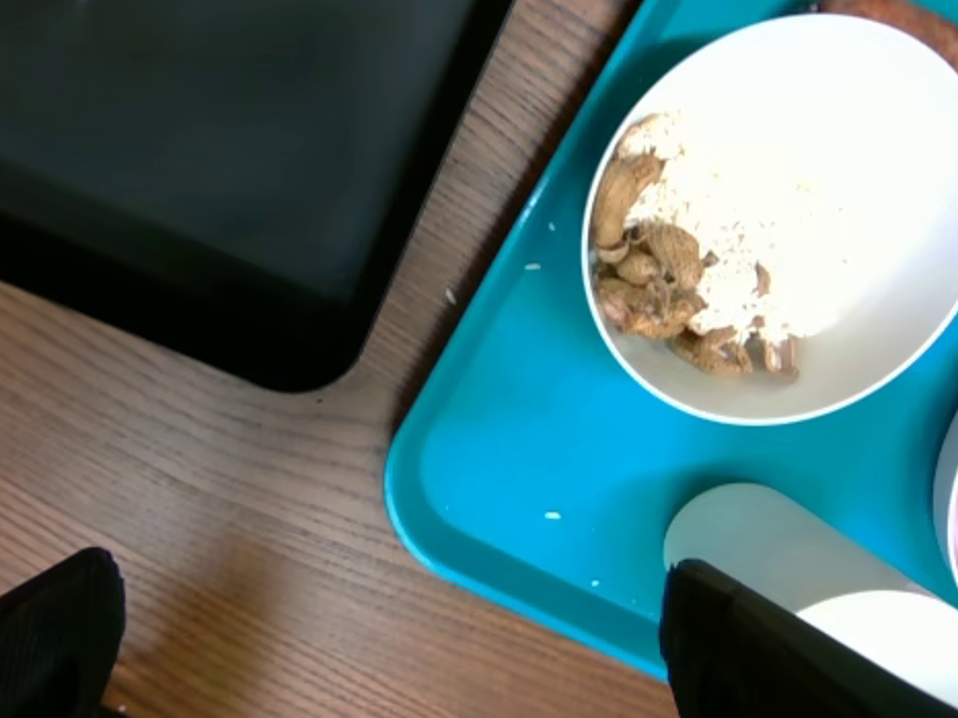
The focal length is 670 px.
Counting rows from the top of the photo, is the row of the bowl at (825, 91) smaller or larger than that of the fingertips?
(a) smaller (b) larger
a
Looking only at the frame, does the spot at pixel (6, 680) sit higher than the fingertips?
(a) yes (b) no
b
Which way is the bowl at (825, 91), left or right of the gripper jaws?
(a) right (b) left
a
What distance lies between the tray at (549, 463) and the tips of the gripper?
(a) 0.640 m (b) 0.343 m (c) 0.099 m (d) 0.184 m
d
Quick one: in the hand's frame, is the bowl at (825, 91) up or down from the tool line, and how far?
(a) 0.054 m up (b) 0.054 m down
a
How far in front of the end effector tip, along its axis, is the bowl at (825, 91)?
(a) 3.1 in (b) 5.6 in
b
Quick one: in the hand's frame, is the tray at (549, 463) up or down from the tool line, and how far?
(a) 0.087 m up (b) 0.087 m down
b
